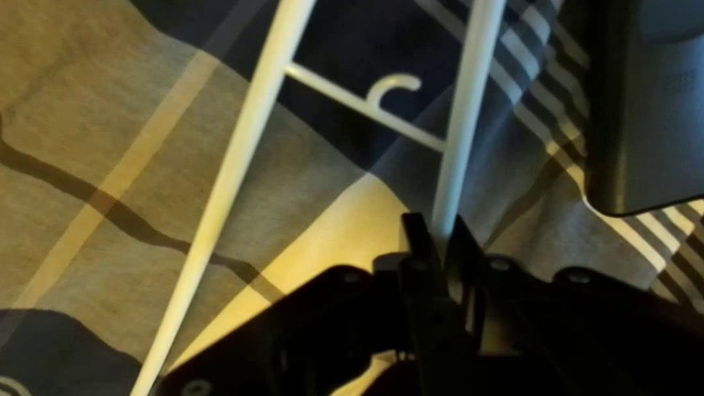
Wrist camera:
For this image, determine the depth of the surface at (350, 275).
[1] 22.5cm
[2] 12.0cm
[2] 12.0cm
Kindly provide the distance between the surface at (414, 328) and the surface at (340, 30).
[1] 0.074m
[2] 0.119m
[2] 0.119m
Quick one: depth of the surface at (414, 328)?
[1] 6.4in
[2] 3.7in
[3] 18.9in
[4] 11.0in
[2] 3.7in
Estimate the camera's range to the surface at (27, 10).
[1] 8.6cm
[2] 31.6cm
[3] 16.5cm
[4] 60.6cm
[3] 16.5cm
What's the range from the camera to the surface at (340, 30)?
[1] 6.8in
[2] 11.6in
[1] 6.8in
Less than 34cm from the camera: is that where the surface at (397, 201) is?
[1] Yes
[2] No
[1] Yes
